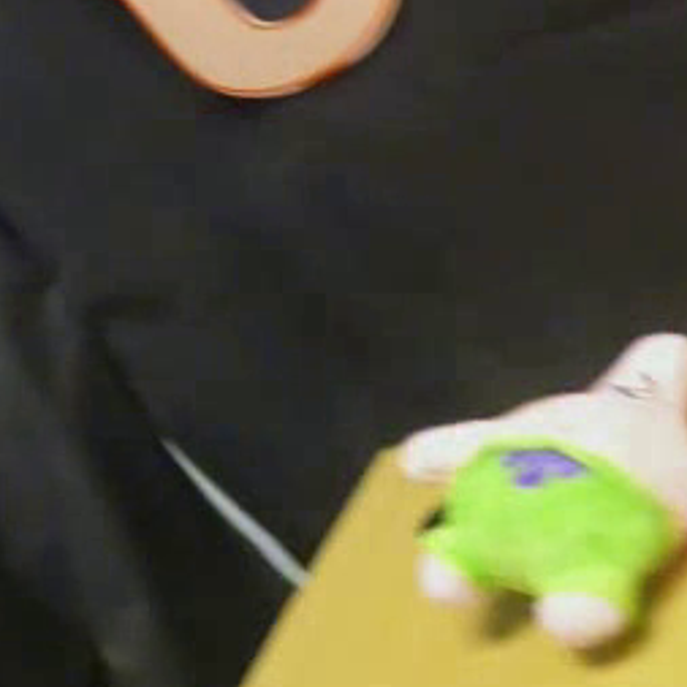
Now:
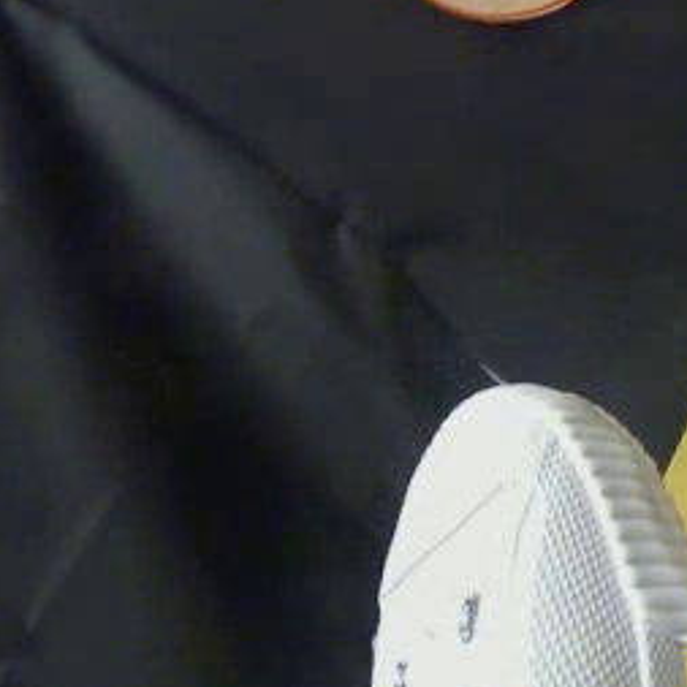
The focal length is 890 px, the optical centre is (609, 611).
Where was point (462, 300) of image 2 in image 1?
[153, 371]
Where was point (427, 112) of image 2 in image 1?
[150, 177]
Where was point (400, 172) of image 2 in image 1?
[113, 234]
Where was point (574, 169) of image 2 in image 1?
[271, 247]
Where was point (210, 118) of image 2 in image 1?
out of view
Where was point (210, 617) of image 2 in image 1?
out of view
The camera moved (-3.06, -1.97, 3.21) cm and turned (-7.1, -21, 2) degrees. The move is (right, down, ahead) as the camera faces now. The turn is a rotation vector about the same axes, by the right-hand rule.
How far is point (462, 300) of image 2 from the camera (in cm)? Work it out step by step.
In image 1: (153, 371)
Lens distortion: too large to triangulate
Depth ≈ 103.3 cm
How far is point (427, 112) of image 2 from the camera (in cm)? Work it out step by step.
In image 1: (150, 177)
Lens distortion: too large to triangulate
Depth ≈ 77.3 cm
